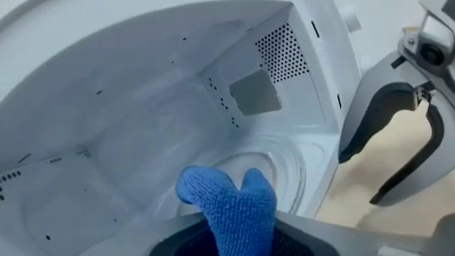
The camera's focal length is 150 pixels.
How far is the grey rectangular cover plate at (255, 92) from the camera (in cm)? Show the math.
True span: about 6.9 cm
Edges: (245, 77), (263, 112)
Apparent span = sqrt((263 - 245)^2 + (112 - 77)^2) = 39 px
Depth = focal length * true span / apparent span = 150 * 6.9 / 39 = 26.5 cm
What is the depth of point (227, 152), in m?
0.322
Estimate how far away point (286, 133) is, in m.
0.253
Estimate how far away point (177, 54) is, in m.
0.172
